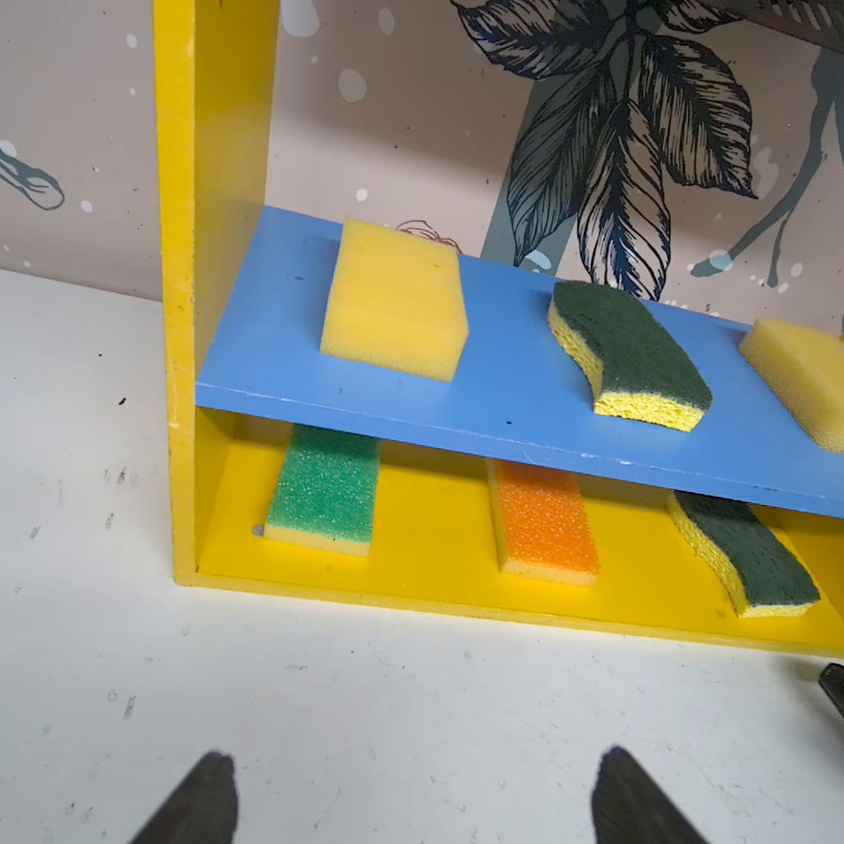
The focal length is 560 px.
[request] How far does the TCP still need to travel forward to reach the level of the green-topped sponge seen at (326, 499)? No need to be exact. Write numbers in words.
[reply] twenty-five centimetres
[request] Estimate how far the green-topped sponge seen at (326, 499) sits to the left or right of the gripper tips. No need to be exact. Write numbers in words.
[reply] five centimetres left
